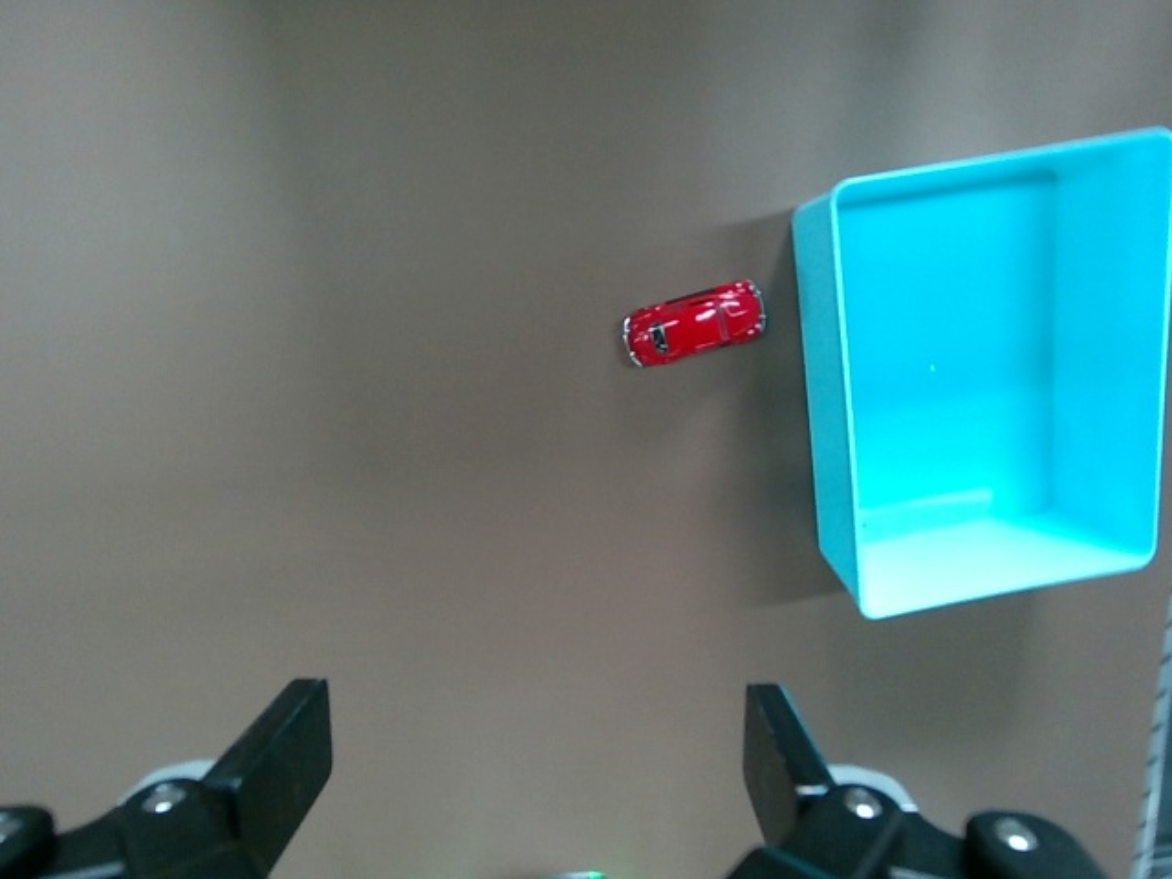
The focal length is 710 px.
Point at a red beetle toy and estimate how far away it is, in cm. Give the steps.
Position in the image: (722, 315)
Edges: (626, 342), (762, 306)
Span in the image = √((762 - 626)² + (342 - 306)²) = 141 px
Real span ≈ 11.0 cm
Depth = focal length × real span / span in the image = 710 × 11.0 / 141 = 55.4 cm
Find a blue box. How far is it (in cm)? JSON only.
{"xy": [982, 297], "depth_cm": 58.8}
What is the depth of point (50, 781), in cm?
61.9
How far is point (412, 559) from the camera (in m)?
0.599
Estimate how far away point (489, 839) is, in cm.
67.7
